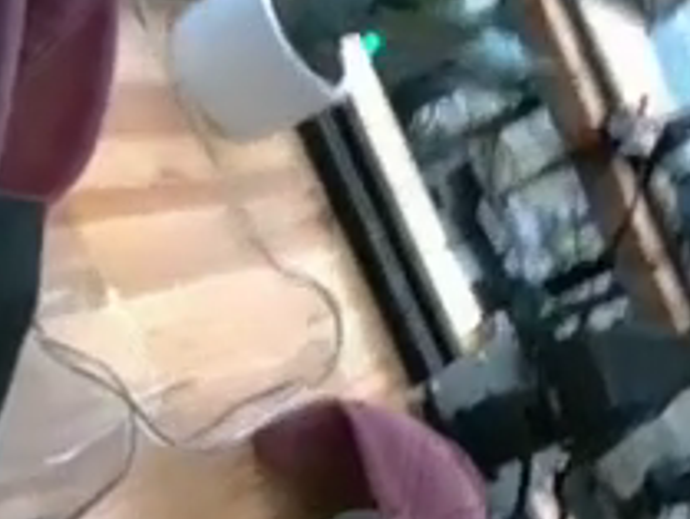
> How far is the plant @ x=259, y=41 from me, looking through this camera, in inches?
27.6
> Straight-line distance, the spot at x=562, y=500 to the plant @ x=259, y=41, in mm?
409
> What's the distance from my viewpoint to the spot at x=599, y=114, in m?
1.857
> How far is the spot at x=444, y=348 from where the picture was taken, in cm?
85.5
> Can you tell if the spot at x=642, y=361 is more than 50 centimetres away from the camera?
yes
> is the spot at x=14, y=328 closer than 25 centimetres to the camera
no
